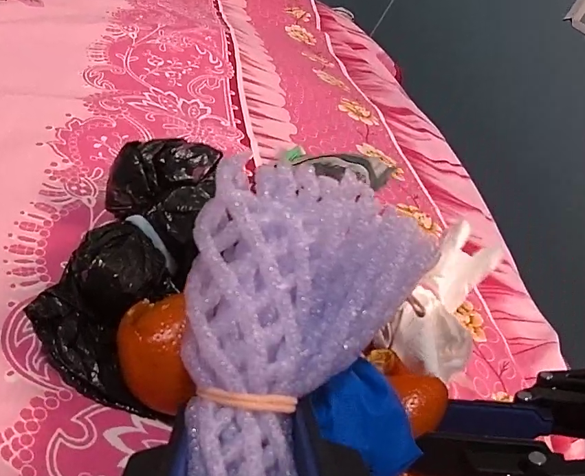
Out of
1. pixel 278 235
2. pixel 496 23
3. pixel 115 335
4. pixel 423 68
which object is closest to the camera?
pixel 278 235

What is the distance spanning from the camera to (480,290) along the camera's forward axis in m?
0.325

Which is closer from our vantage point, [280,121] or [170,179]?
[170,179]

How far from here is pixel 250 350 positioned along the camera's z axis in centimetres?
9.9

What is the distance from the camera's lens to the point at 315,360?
0.105m

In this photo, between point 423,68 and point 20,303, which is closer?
point 20,303

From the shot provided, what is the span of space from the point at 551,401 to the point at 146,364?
16.4cm

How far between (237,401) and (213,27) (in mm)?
440

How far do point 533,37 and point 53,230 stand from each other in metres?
1.118

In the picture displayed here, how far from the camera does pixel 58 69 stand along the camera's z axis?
0.899 ft

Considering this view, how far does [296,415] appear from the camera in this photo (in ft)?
0.326

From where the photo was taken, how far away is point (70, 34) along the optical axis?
318 mm

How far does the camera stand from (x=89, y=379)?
4.81 inches

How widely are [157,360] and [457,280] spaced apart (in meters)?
0.191

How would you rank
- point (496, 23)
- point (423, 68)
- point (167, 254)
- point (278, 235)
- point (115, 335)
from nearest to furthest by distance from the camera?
point (278, 235)
point (115, 335)
point (167, 254)
point (496, 23)
point (423, 68)

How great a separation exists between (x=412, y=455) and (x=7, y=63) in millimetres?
361

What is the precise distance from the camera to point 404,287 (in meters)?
0.120

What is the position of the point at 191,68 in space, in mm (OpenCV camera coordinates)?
(-85, -155, 352)

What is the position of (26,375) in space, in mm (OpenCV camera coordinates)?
(-92, 45, 120)

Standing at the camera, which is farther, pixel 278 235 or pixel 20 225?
pixel 20 225

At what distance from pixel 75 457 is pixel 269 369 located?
0.073 m

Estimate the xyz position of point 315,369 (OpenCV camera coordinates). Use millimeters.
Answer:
(6, 33, 105)

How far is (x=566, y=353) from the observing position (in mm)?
656
